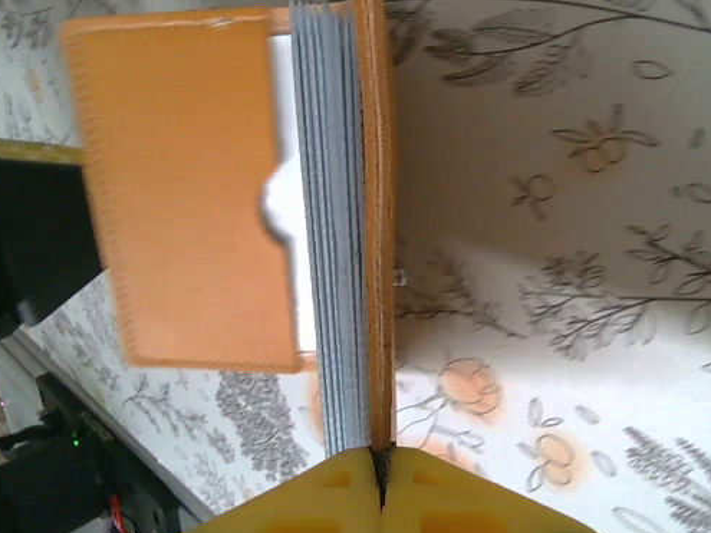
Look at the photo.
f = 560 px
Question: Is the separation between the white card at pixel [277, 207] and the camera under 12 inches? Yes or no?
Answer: Yes

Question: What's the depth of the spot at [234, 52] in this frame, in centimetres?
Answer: 12.0 centimetres

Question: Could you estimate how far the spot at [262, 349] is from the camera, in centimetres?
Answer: 15.0 centimetres

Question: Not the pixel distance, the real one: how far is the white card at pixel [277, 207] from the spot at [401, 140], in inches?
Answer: 1.4 inches

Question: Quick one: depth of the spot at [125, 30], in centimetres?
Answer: 12.5 centimetres

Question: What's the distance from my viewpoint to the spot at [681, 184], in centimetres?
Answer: 9.8 centimetres

